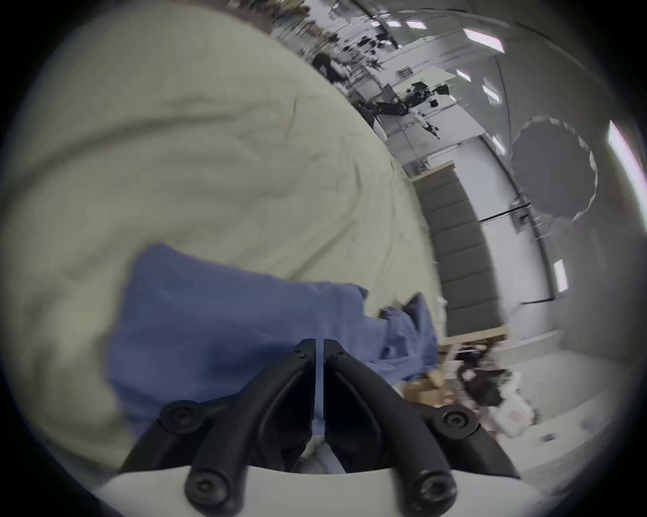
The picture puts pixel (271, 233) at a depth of 16 centimeters.
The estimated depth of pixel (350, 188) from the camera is 32 centimeters.
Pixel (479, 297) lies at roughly 81 centimeters from the camera.
